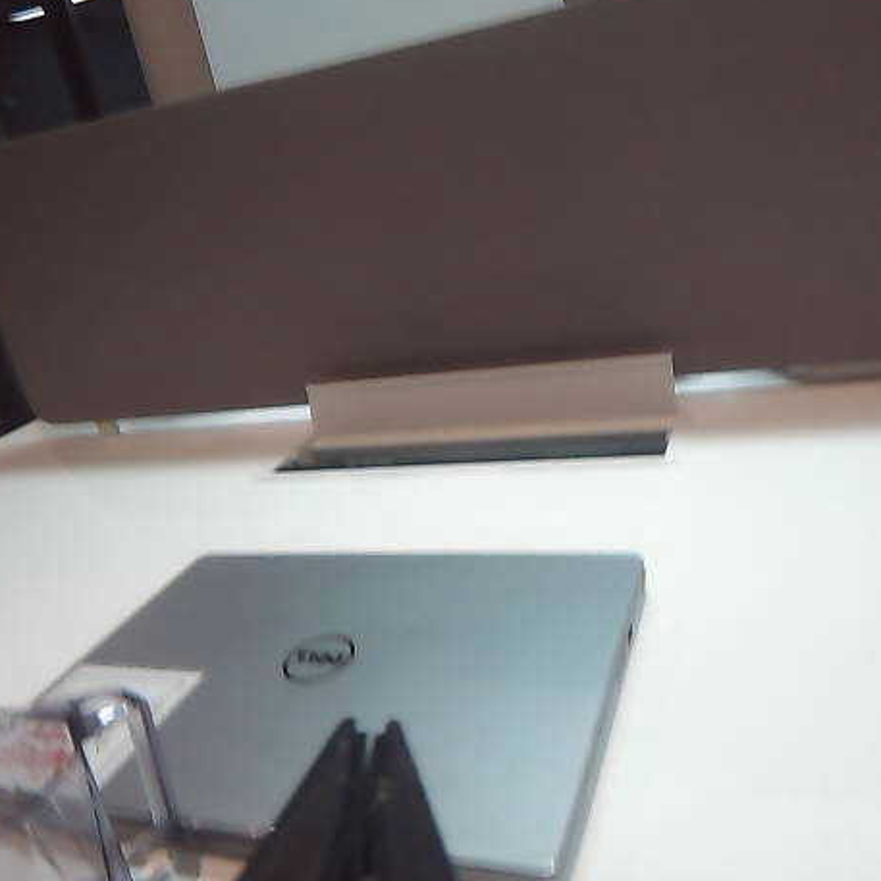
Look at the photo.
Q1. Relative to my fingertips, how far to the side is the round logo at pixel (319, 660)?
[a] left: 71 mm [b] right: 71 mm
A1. a

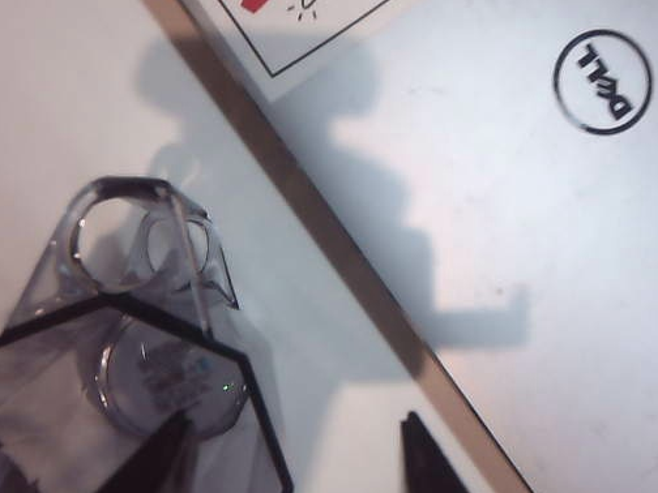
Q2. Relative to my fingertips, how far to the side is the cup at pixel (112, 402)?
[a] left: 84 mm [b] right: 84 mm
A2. a

